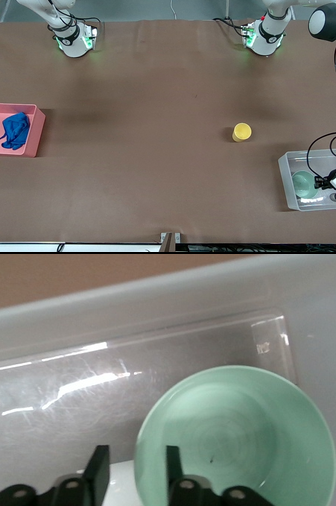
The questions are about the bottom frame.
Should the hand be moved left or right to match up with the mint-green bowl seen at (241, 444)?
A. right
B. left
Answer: A
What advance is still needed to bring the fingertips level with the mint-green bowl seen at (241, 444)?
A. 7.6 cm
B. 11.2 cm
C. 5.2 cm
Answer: C
